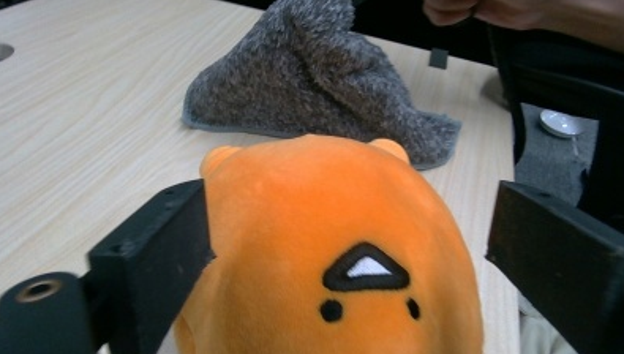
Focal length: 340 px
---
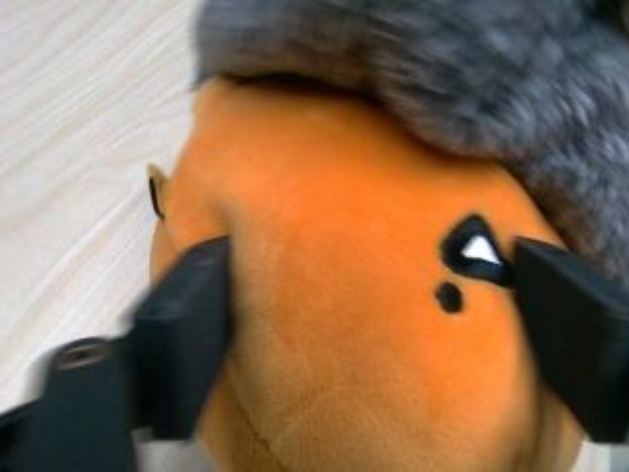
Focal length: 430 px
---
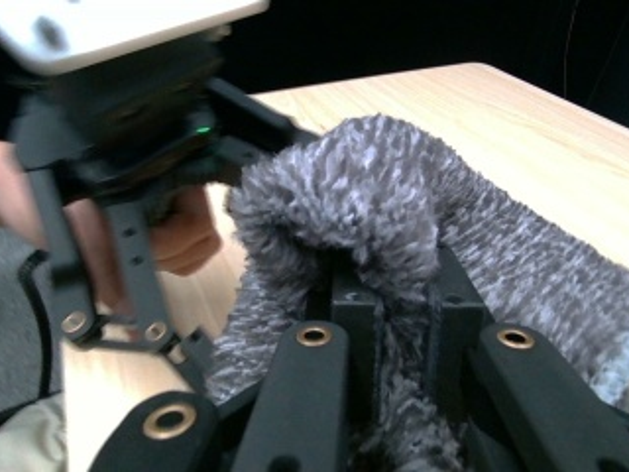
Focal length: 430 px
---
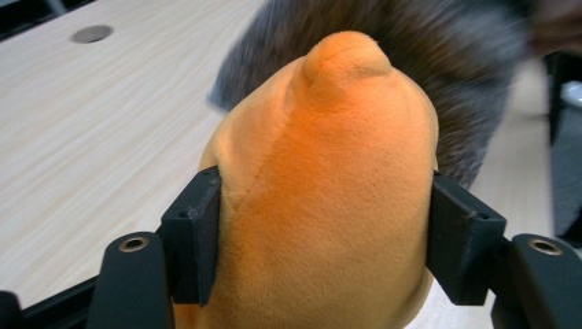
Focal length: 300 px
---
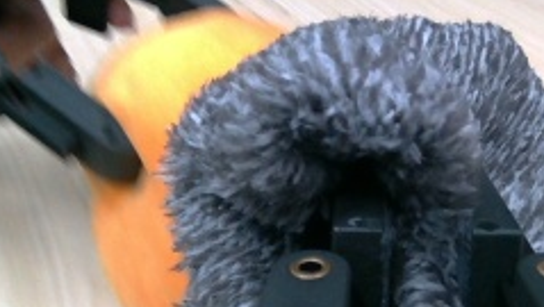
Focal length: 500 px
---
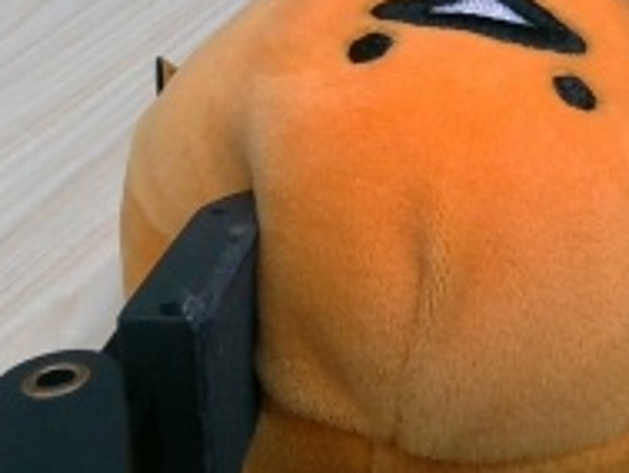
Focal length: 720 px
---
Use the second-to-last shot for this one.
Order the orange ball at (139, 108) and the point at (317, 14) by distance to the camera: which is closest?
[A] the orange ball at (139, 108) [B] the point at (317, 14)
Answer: A
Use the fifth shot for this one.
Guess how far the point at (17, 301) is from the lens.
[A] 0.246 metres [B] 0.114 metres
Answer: A
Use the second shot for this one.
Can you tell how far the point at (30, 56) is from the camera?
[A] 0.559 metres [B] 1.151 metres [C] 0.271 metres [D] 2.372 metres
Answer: C
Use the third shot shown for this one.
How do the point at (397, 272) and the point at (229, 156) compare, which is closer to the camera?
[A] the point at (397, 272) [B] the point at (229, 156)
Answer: A
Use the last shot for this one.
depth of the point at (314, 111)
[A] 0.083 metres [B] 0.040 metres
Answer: A
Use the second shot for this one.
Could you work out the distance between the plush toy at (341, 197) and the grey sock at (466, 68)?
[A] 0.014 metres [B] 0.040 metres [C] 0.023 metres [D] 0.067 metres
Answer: B
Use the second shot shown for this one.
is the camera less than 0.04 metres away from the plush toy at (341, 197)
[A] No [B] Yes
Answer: A
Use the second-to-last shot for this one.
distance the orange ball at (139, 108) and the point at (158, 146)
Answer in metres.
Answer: 0.012 metres
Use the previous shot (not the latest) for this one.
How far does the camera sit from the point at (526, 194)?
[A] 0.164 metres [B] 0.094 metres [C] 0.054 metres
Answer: B
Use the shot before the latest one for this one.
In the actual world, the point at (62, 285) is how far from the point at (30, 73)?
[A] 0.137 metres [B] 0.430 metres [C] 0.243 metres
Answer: A
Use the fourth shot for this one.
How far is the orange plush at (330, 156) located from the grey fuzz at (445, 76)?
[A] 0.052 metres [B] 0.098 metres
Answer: B
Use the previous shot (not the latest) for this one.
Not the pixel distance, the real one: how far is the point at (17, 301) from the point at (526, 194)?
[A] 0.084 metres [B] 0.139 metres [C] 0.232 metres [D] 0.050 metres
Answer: C
